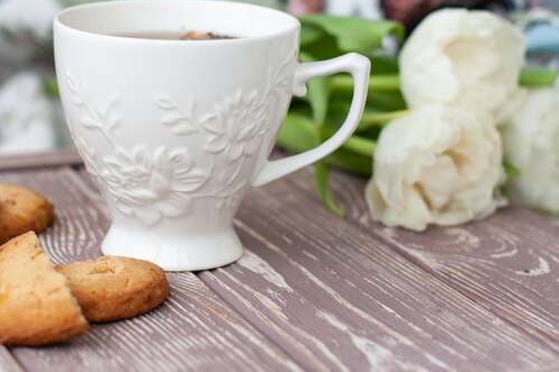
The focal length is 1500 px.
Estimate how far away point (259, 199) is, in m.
0.64
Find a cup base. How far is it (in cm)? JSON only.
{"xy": [174, 248], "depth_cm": 55.4}
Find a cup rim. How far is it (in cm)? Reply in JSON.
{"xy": [174, 0], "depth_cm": 58.2}
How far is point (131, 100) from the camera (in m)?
0.52
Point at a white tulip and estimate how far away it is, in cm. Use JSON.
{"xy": [436, 169], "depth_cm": 60.4}
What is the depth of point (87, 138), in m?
0.54
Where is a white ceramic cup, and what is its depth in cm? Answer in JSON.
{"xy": [183, 118], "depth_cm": 51.9}
